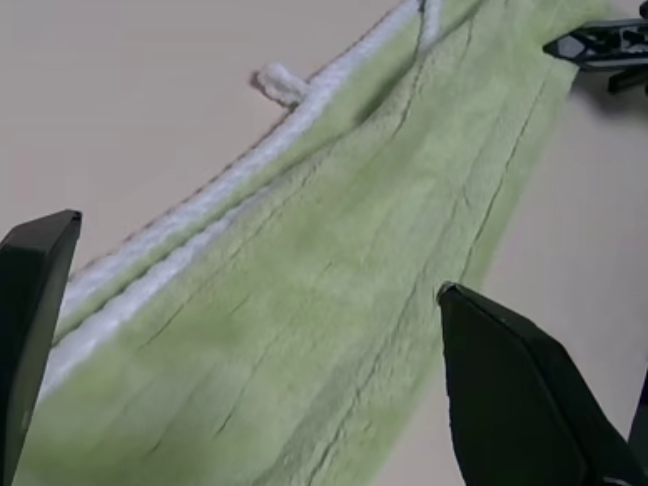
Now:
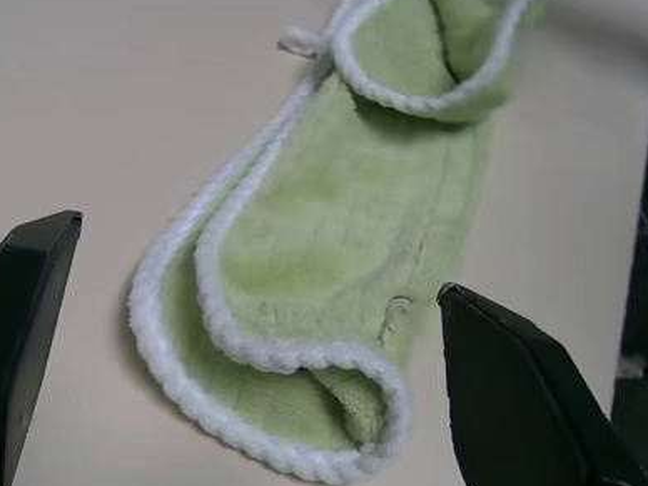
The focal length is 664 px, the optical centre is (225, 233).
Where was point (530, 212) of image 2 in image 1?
[581, 238]
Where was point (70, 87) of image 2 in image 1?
[152, 0]
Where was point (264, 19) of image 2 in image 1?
out of view
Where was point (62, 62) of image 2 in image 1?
out of view
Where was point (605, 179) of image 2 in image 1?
out of view
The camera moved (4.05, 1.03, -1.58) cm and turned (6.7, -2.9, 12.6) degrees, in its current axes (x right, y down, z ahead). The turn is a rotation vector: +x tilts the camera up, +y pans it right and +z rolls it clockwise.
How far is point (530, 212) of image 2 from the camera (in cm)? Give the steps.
Match in image 1: (581, 238)
Lens distortion: small
Without the rotation = (581, 238) rotated by (-6.7, 2.9, -12.6) degrees = (626, 232)
Disparity in x = 626 − 530 = 96 px
Pixels from centre = 626 − 225 = 401 px
Depth = (focal length × move right − pixels from centre × move ahead) / disparity = (664 × 4.05 − 401 × (-1.58)) / 96 = (2689.2 − (-633.58)) / 96 = 3322.78 / 96 = 34.6 cm
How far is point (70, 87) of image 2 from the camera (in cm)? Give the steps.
Match in image 1: (152, 0)
Lens distortion: small
Without the rotation = (152, 0) rotated by (-6.7, 2.9, -12.6) degrees = (149, 101)
Disparity in x = 149 − 70 = 79 px
Pixels from centre = 149 − 225 = -76 px
Depth = (focal length × move right − pixels from centre × move ahead) / disparity = (664 × 4.05 − (-76) × (-1.58)) / 79 = (2689.2 − 120.08) / 79 = 2569.12 / 79 = 32.5 cm
